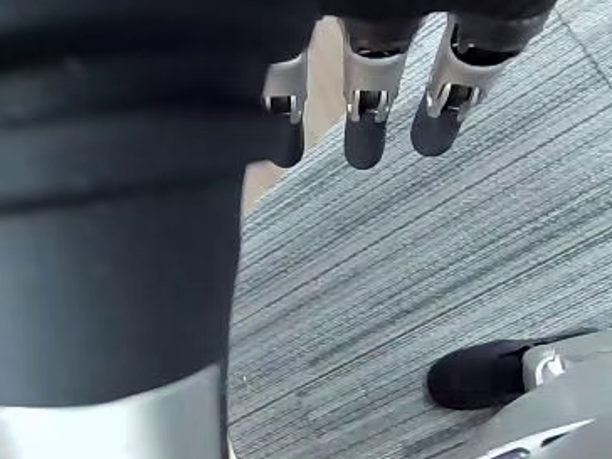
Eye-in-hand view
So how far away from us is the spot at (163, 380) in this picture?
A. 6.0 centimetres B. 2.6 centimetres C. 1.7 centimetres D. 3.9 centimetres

A

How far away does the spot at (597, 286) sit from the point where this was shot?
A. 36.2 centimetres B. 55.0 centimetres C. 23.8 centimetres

B

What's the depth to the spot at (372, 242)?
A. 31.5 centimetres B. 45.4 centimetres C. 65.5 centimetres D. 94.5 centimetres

C

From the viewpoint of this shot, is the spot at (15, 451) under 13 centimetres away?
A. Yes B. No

A

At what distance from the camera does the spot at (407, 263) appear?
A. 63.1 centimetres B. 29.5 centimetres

A

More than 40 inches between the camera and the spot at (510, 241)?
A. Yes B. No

B

